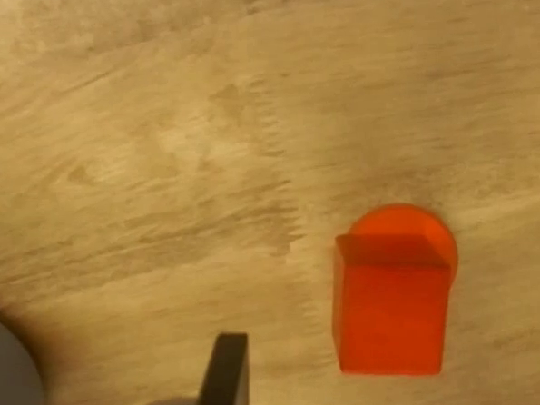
Query: Edge to edge, how wide is the red block near 393,322?
Result: around 1.2 inches
Query: Length of the red block near 393,322 (longest side)?
Result: around 1.7 inches
Query: Farther one, the red block near 393,322 or the orange disc near 402,222?
Result: the orange disc
Query: how far the orange disc near 402,222 from the red block near 393,322
Result: around 1.6 inches
